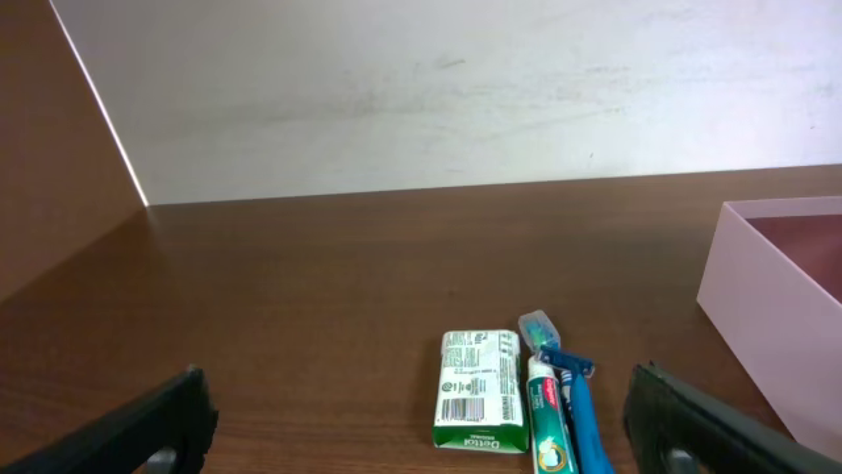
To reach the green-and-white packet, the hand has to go right.
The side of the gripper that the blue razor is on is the right.
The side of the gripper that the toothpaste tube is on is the right.
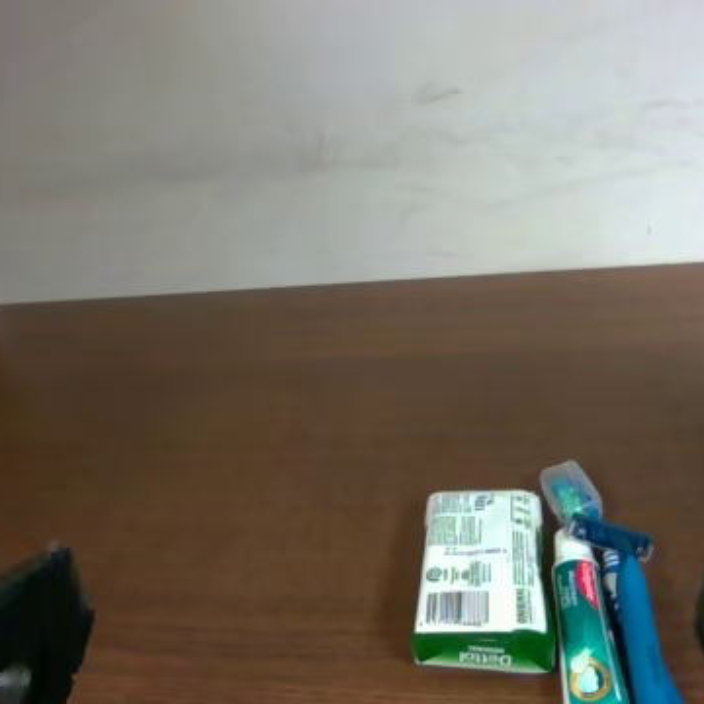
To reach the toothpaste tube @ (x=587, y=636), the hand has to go right.
